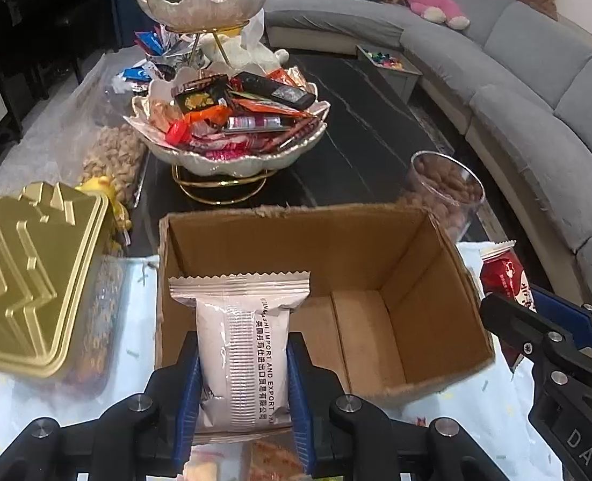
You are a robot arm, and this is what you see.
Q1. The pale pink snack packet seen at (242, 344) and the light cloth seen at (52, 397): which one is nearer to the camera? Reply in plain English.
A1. Looking at the pale pink snack packet seen at (242, 344) and the light cloth seen at (52, 397), what sits nearer the lens is the pale pink snack packet.

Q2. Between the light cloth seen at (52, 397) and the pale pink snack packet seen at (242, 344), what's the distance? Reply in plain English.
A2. Going straight from the light cloth seen at (52, 397) to the pale pink snack packet seen at (242, 344) covers 31.7 cm.

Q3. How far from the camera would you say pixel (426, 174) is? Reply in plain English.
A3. Along the camera's viewing axis, pixel (426, 174) is 38.0 cm out.

